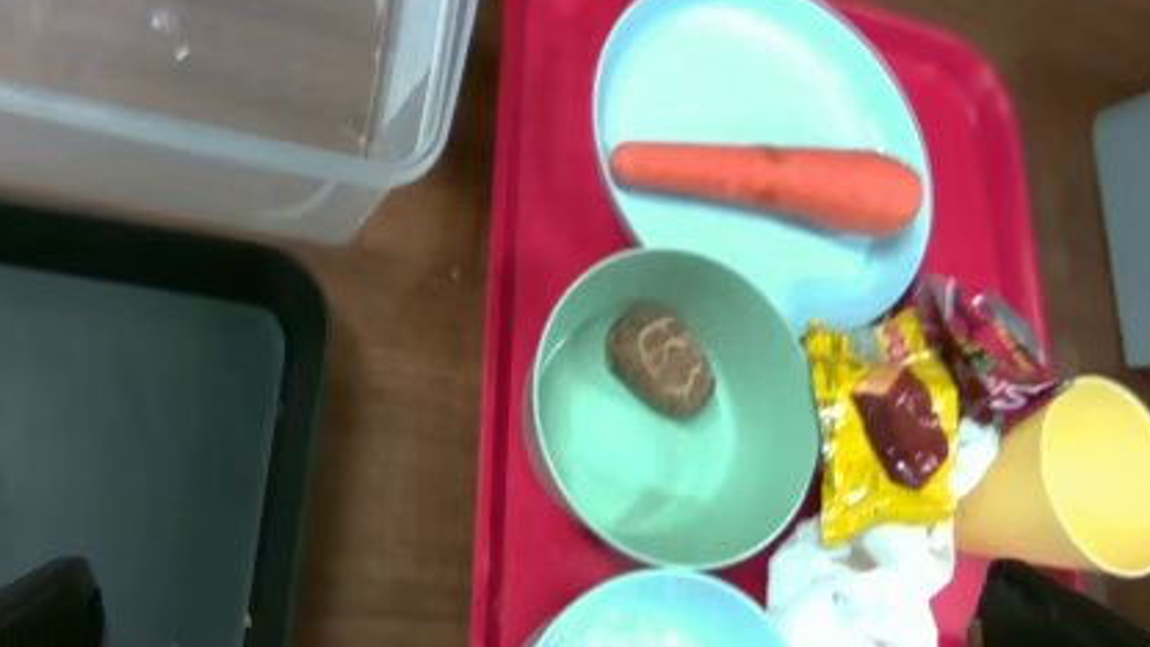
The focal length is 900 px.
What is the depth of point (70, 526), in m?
0.286
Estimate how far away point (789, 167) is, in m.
0.401
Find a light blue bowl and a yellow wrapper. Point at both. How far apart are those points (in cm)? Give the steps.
Light blue bowl: pixel (659, 598), depth ≈ 32.3 cm
Yellow wrapper: pixel (866, 501), depth ≈ 33.0 cm
Offset across the image ≈ 8.4 cm
Depth offset = 33.0 - 32.3 = 0.7 cm
Distance = sqrt(offset across the image^2 + depth offset^2) = sqrt(8.4^2 + 0.7^2) = 8.4 cm
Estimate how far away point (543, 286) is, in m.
0.376
